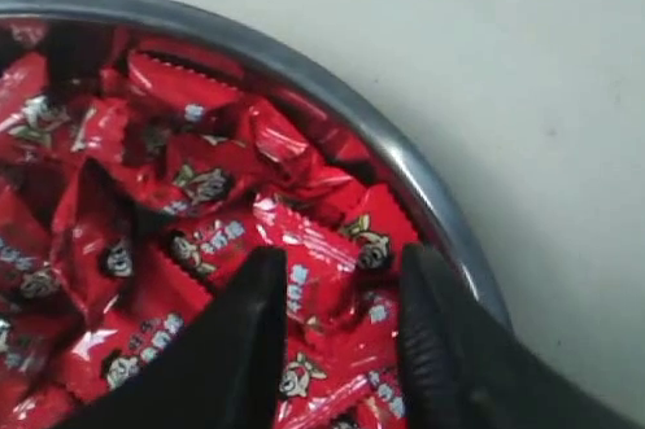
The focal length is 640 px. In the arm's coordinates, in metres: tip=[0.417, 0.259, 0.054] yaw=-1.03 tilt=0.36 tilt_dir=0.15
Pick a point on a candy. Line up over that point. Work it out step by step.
Candy: pixel (326, 271)
Where the gripper would land: (321, 246)
Gap right in the image ≈ 0.001 m
Gap up in the image ≈ -0.005 m
Image right, in the arm's axes = (cos(yaw), sin(yaw)) = (cos(-1.03), sin(-1.03)) = (0.515, -0.857)
Image up, in the arm's axes = (-sin(yaw), cos(yaw)) = (0.857, 0.515)
Move = gap right × image right + gap up × image up = 0.001 × (0.515, -0.857) + (-0.005) × (0.857, 0.515) = (-0.004, -0.003) m
Target = tip + move = (0.417, 0.259) + (-0.004, -0.003) = (0.413, 0.256) m
Length of the move = √((-0.004)² + (-0.003)²) = 0.005 m
Lined up already (within 0.02 m)? 0.005 < 0.02, so yes
